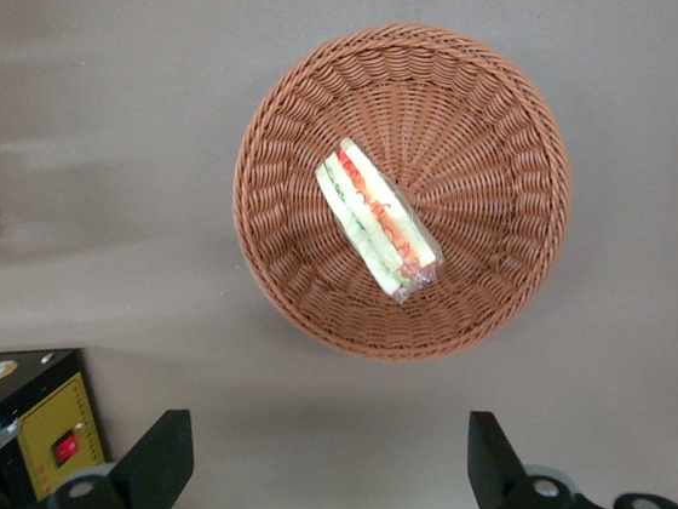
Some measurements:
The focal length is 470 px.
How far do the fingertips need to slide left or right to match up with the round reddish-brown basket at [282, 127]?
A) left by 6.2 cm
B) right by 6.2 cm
A) left by 6.2 cm
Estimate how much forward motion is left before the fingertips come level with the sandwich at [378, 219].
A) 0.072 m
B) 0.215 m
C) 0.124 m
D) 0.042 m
B) 0.215 m
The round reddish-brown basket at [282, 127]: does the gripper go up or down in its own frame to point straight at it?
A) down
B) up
B) up
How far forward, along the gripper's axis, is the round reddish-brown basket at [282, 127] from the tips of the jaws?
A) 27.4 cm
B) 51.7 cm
A) 27.4 cm
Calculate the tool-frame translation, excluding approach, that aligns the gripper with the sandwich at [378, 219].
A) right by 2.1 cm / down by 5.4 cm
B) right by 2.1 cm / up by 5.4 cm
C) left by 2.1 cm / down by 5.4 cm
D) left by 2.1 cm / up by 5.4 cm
B) right by 2.1 cm / up by 5.4 cm
